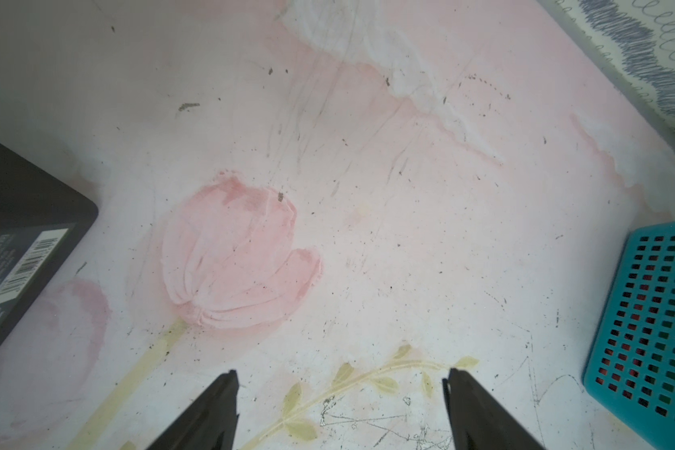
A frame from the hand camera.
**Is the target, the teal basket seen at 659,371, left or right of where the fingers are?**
right

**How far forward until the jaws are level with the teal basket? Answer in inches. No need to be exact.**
5

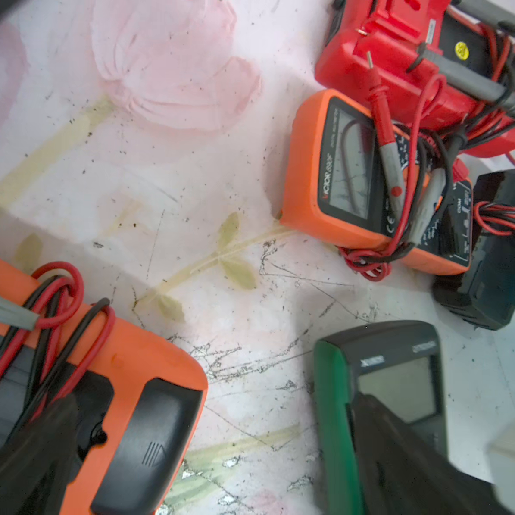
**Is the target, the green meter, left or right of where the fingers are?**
right

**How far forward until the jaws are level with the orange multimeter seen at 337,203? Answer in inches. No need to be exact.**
4

